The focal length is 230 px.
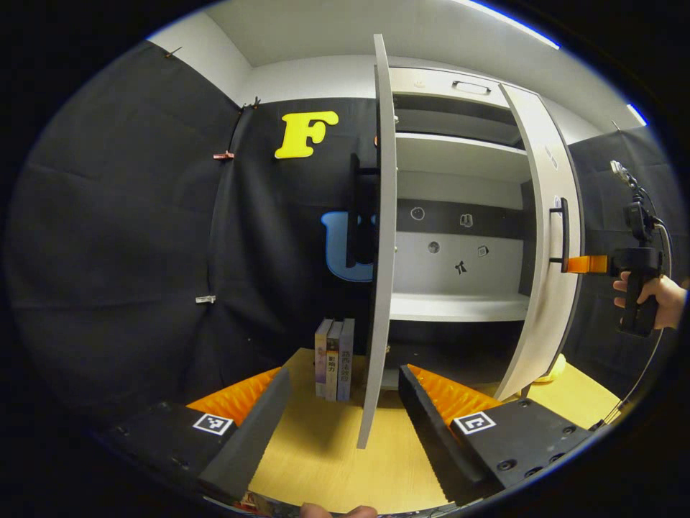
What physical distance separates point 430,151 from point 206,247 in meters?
0.884

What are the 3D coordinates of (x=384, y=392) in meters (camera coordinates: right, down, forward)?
(0.121, 0.455, 0.577)

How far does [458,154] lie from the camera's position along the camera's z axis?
50.7 cm

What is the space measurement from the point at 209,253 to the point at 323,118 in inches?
33.71

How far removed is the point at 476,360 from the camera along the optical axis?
52.4cm

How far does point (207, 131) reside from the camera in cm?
68.7

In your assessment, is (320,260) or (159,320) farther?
(320,260)

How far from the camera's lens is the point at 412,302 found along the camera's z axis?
0.545 m

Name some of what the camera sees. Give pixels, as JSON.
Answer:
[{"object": "desk", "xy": [331, 460]}]

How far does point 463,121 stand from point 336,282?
0.821m

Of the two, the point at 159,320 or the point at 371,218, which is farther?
the point at 371,218

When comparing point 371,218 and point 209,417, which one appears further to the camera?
point 371,218

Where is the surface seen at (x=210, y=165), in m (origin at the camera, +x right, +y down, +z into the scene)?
(-0.555, -0.441, 0.764)

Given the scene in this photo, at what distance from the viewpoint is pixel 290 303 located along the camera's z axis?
94.0 centimetres

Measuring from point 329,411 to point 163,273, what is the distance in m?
0.735

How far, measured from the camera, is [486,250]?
0.679m

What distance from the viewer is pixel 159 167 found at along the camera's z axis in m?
0.517

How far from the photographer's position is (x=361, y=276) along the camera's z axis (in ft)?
2.948
